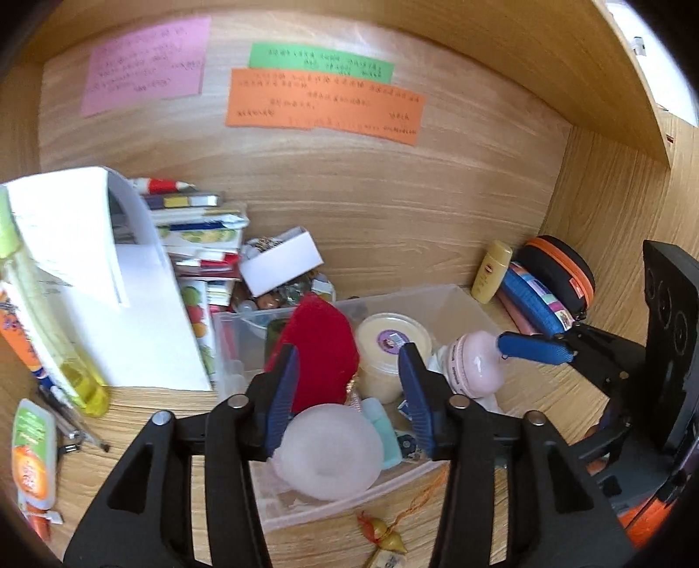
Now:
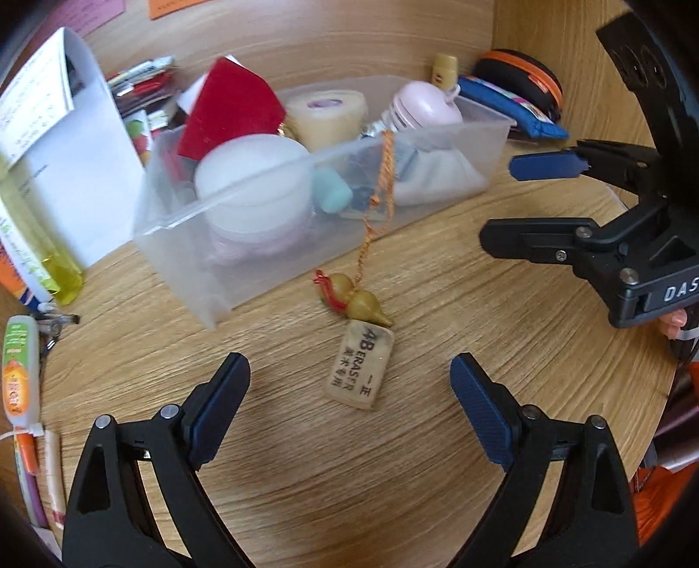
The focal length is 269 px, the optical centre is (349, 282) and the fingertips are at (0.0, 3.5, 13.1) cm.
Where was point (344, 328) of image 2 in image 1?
[373, 549]
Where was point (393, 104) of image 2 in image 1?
[453, 350]
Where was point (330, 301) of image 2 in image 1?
[368, 537]
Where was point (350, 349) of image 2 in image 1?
[379, 566]
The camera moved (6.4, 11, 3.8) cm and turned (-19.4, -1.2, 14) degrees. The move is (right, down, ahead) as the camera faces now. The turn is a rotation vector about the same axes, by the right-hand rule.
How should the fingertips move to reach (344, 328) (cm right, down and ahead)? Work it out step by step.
Match in image 1: (373, 549)
Lens distortion: too large to triangulate
Depth ≈ 14.1 cm
Right of the camera = (x - centre x) * depth / focal length = (344 - 349) * 14.1 / 269 = -0.3 cm
Down from the camera = (y - centre y) * depth / focal length = (328 - 282) * 14.1 / 269 = 2.4 cm
From the fingertips = (right, down, depth) - fingertips = (-0.3, 2.4, 14.1) - (0.0, 3.5, 13.1) = (-0.3, -1.1, 1.0) cm
Between the fingers? maybe
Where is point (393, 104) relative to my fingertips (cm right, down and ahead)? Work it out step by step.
Match in image 1: (453, 350)
Lens distortion: too large to triangulate
Depth ≈ 17.9 cm
Right of the camera ≈ 3.5 cm
Down from the camera ≈ -14.3 cm
From the fingertips = (right, down, depth) - fingertips = (3.5, -14.3, 17.9) - (0.0, 3.5, 13.1) = (3.5, -17.8, 4.8) cm
Between the fingers? no
